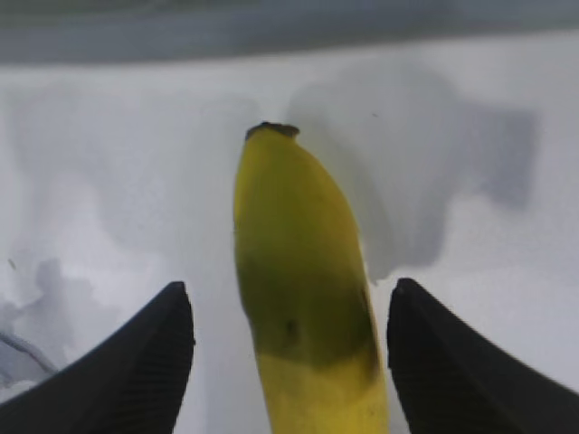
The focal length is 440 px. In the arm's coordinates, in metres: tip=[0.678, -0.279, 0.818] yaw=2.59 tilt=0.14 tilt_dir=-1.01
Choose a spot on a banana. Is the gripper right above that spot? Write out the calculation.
Banana: at (303, 307)
Spot straight below the gripper: (287, 292)
Error right in the image ≈ 0.005 m
Error up in the image ≈ 0.005 m, after correcting for the viewing angle (in raw pixels, the point is below the landing spot)
Image right, in the arm's axes = (cos(yaw), sin(yaw)) = (cos(2.59), sin(2.59)) = (-0.852, 0.524)
Image up, in the arm's axes = (-sin(yaw), cos(yaw)) = (-0.524, -0.852)
Move = error right * image right + error up * image up = 0.005 * (-0.852, 0.524) + 0.005 * (-0.524, -0.852) = (-0.007, -0.002) m
Goal = tip + move = (0.678, -0.279) + (-0.007, -0.002) = (0.671, -0.281) m
Distance to move = sqrt((-0.007)^2 + (-0.002)^2) = 0.007 m
Lined up (within 0.02 m)? 0.007 < 0.02, so yes
